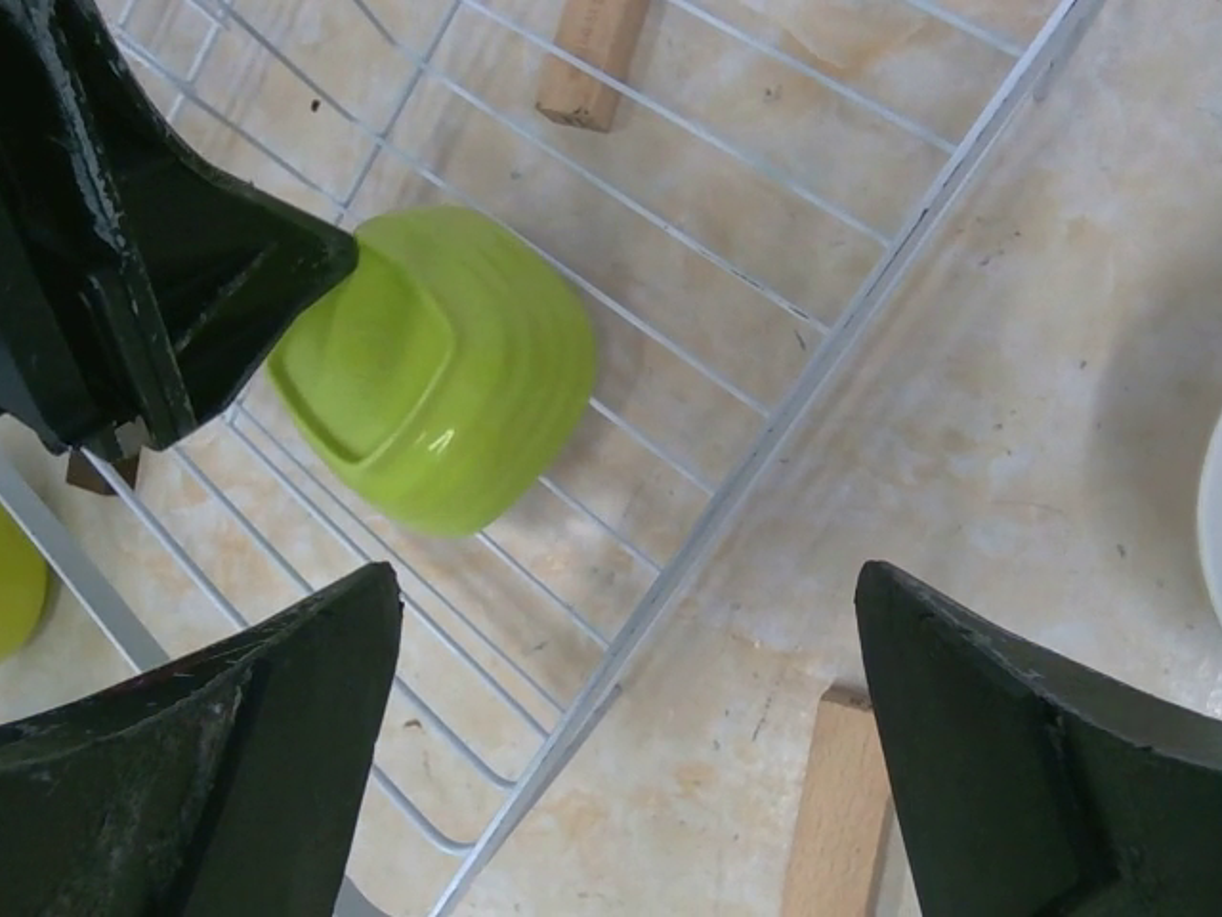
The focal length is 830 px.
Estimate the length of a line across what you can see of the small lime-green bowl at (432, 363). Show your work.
Physical span ≈ 9.3 cm
Edges: (353, 490), (525, 245)
Apparent span = sqrt((525 - 353)^2 + (490 - 245)^2) = 299 px
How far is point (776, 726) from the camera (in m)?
0.269
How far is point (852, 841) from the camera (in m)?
0.245
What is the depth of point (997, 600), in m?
0.245
